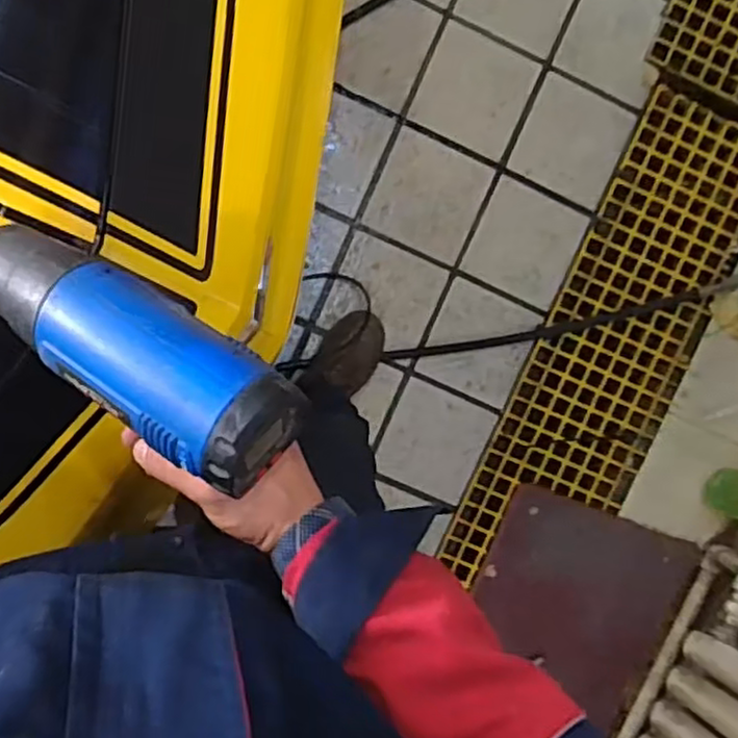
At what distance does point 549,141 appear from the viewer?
1593mm

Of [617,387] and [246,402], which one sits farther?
[617,387]

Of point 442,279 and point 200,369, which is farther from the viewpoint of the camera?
point 442,279

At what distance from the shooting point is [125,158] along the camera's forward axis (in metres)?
0.598

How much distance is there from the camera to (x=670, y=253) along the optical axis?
162.0cm

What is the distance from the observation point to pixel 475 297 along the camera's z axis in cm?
153.9

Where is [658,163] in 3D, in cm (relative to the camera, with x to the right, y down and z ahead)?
(56.5, -40.2, 162.9)

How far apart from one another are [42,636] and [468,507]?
1307mm

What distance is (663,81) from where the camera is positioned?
1.636 m

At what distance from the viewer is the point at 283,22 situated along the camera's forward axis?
68.3 centimetres

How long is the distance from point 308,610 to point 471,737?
0.108 meters

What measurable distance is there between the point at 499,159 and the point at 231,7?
0.987 meters

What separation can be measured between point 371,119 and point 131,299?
1173 mm

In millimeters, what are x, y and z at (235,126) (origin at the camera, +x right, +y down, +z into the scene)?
(-122, -209, 659)

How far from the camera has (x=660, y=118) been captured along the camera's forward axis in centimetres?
162.9

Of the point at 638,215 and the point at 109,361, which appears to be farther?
the point at 638,215

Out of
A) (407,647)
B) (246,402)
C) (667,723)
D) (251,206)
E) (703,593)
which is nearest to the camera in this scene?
(246,402)

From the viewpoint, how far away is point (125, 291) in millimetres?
407

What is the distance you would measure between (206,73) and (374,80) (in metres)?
0.896

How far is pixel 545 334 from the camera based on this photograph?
1574 millimetres

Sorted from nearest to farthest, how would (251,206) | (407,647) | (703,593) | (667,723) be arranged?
1. (407,647)
2. (251,206)
3. (667,723)
4. (703,593)

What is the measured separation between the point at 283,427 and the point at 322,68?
0.621m

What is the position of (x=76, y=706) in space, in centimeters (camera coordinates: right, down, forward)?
(-11.3, 13.0, 26.4)
